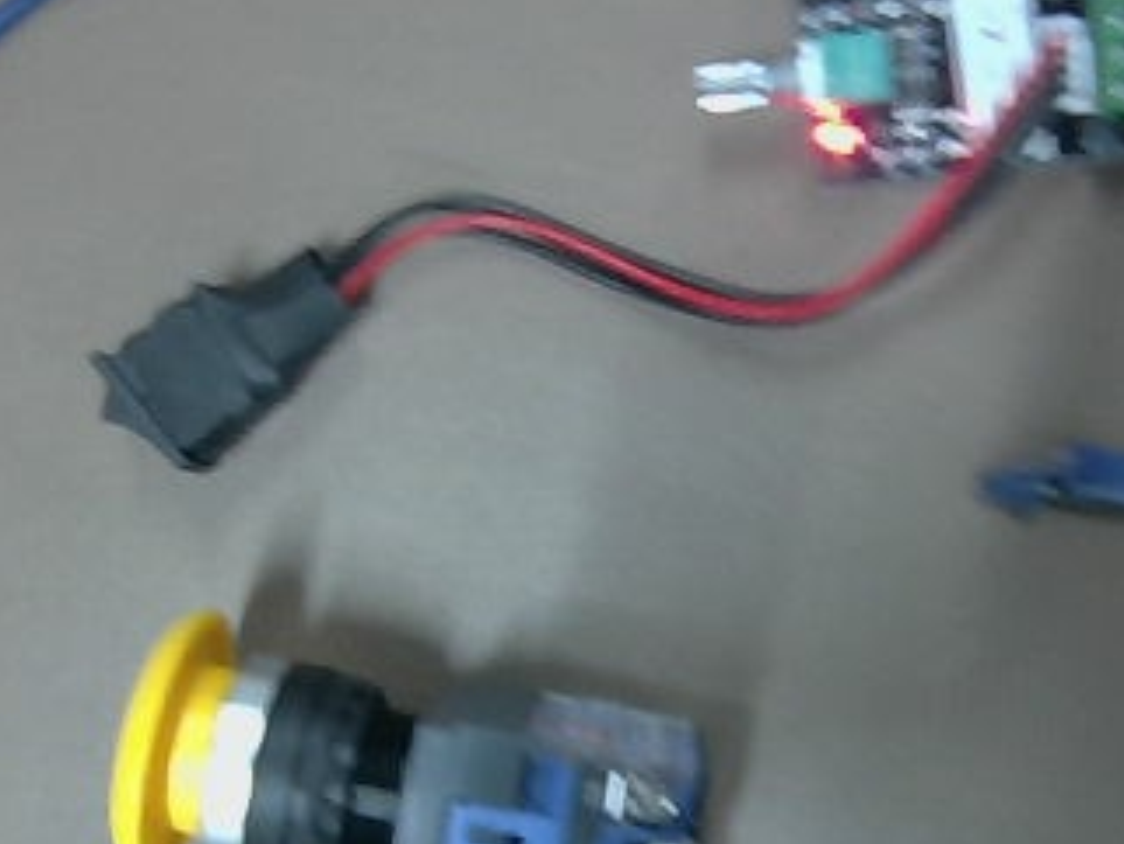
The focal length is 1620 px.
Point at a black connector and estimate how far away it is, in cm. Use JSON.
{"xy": [190, 379], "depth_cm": 24.0}
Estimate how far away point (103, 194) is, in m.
0.255
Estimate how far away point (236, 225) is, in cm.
25.3
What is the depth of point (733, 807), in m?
0.251
